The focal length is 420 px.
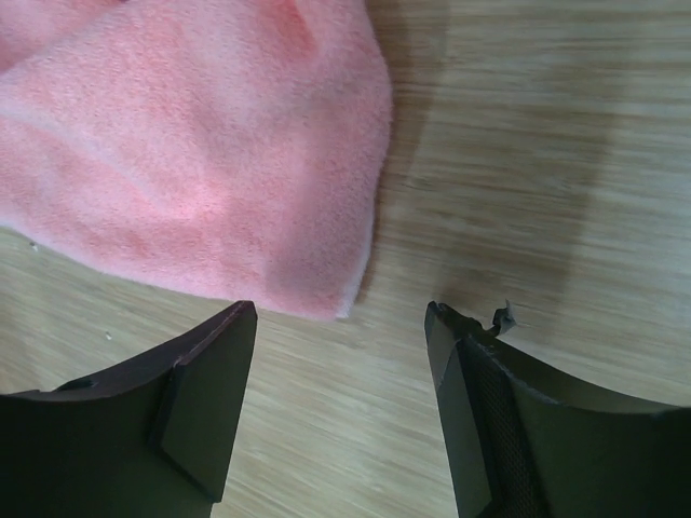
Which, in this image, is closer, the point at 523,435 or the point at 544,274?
the point at 523,435

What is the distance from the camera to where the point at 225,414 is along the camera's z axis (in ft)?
0.378

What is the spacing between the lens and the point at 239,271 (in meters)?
0.168

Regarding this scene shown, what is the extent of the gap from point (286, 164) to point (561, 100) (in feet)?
0.270

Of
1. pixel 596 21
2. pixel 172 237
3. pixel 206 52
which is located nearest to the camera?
pixel 596 21

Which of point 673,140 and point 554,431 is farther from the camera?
point 673,140

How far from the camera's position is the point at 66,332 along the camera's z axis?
30.8 centimetres

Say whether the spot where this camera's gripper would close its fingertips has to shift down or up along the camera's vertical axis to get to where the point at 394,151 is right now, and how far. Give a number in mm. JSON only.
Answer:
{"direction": "up", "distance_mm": 53}

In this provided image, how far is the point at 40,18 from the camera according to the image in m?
0.167

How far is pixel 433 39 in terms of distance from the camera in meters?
0.118

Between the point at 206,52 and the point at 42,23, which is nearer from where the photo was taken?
the point at 206,52

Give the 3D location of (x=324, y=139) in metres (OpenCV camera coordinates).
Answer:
(-0.007, -0.037, 0.131)

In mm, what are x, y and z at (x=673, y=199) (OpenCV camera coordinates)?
(83, -15, 107)

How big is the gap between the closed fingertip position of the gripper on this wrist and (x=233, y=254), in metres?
0.049

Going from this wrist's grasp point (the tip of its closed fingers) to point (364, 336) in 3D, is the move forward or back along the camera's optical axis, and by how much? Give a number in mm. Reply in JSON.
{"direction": "forward", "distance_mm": 25}

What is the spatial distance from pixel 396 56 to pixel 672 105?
0.071 metres

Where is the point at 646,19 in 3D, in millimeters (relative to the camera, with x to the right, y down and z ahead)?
(69, -55, 96)

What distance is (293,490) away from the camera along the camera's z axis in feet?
0.817

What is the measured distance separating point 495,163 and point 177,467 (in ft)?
0.366

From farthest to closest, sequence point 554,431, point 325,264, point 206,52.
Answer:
point 325,264 → point 206,52 → point 554,431

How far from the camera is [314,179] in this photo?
139mm

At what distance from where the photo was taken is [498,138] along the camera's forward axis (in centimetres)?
12.1

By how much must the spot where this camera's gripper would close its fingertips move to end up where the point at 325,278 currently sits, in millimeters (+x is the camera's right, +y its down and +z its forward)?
(-5, -10, 7)

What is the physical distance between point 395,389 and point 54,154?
194 millimetres

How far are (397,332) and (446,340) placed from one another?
4.2cm

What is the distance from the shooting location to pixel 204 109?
0.434ft

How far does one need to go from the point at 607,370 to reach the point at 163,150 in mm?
164
